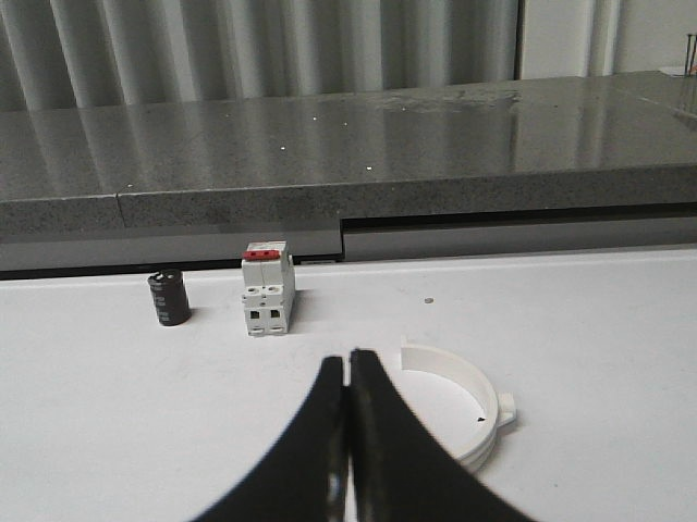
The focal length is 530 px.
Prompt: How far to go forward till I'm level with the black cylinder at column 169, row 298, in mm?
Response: 348 mm.

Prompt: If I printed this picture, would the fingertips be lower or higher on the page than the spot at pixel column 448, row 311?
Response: Lower.

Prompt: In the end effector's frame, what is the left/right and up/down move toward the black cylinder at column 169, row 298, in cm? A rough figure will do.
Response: Left 17 cm and down 15 cm.

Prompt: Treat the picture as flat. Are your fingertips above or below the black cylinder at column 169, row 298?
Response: Below.

